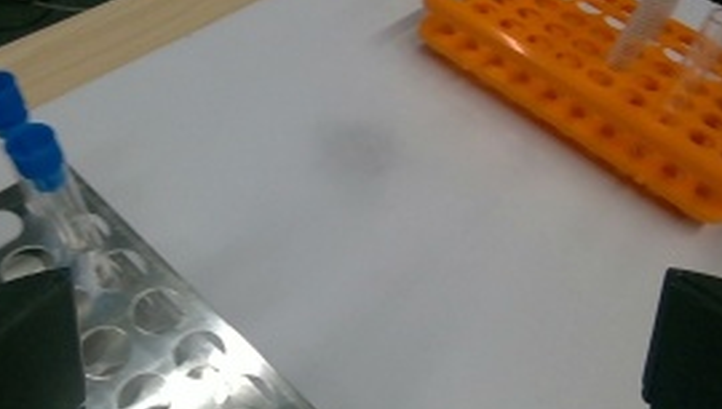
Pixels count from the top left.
Estimate the camera's range to point (699, 215). Reply in plain English. Answer: 364mm from the camera.
Please tell me the depth of point (407, 137) as seen from the camera. Reply in plain English. Answer: Maybe 387mm.
Looking at this photo, would you say point (4, 276) is nearer to the camera than point (225, 121)? True or false? Answer: true
In terms of distance to the camera, which is greater: point (177, 263) or point (279, 402)? Reply in plain English. Answer: Point (177, 263) is the farther one.
Are the camera and point (209, 183) separated by more than 630mm? True or false? Answer: false
